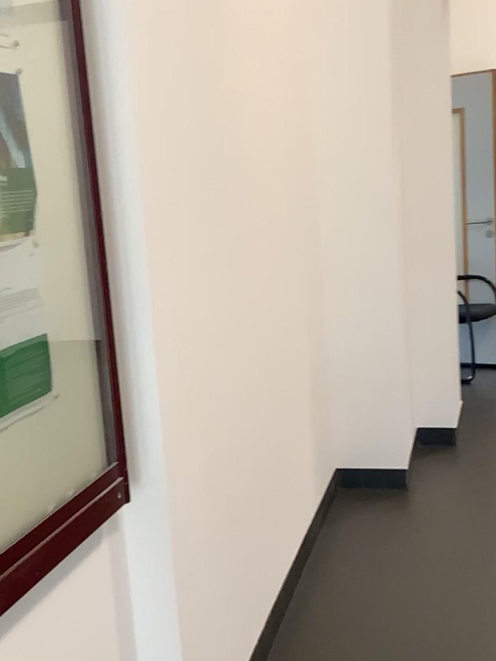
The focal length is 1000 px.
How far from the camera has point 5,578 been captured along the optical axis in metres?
1.58

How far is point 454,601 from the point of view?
3309mm

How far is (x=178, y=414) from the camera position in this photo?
2.31 m

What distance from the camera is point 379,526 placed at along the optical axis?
402 cm

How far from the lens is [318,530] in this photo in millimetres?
3959

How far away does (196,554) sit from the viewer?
2.40 meters

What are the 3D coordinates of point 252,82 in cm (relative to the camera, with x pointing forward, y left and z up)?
(320, -2, 79)

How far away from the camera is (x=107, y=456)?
207 centimetres

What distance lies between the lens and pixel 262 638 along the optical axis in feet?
9.94

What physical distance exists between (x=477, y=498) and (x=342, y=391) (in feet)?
2.43

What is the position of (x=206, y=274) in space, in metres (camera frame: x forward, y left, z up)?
(2.57, 0.11, 0.15)

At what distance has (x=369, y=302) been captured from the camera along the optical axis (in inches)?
175

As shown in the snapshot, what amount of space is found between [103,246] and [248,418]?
3.48ft

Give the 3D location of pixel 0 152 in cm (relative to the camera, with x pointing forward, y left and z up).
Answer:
(167, 42, 30)

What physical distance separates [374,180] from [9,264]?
2906mm
